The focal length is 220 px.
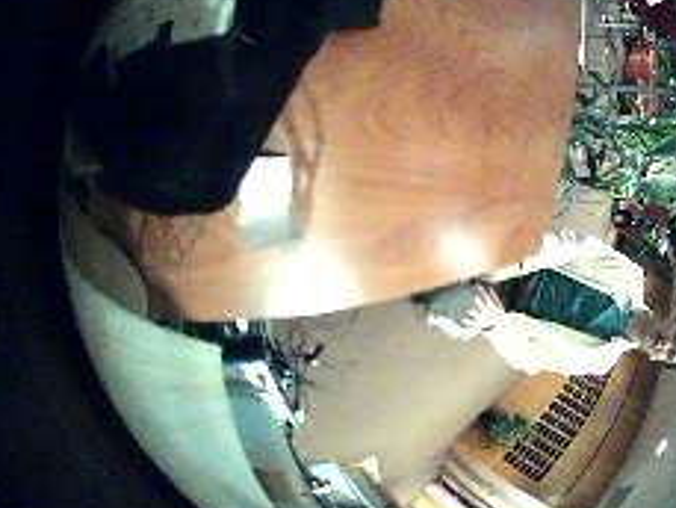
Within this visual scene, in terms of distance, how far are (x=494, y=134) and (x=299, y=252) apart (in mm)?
230

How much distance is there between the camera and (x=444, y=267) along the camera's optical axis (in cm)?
23.8

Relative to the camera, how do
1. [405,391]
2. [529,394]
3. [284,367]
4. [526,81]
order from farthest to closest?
[529,394] > [405,391] > [284,367] > [526,81]

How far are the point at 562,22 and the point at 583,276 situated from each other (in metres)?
0.735

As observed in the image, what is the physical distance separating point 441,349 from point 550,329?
1358 millimetres

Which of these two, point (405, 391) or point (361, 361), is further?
point (405, 391)

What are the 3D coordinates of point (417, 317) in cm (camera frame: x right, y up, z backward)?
(48.5, -43.4, -142.9)

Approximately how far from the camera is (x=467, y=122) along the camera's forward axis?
163 millimetres

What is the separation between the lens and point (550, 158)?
210 mm

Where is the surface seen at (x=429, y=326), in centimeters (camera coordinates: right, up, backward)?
(59.3, -53.7, -150.4)

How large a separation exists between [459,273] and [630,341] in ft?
2.373

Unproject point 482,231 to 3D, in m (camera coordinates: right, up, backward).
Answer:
(0.172, 0.021, -0.233)

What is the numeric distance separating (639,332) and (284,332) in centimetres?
144.8

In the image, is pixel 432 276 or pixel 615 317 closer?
pixel 432 276

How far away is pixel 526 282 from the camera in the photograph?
0.571m

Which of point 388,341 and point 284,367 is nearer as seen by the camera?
point 284,367

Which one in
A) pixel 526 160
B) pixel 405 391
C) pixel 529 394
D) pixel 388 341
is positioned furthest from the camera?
pixel 529 394

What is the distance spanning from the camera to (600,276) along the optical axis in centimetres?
36.4

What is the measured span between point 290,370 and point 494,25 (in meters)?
0.992

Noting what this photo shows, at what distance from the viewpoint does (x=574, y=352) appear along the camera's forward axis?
0.388 metres

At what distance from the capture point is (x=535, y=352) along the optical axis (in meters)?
0.492

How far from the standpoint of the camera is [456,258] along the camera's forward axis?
0.237 metres

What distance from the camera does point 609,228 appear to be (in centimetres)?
225.6
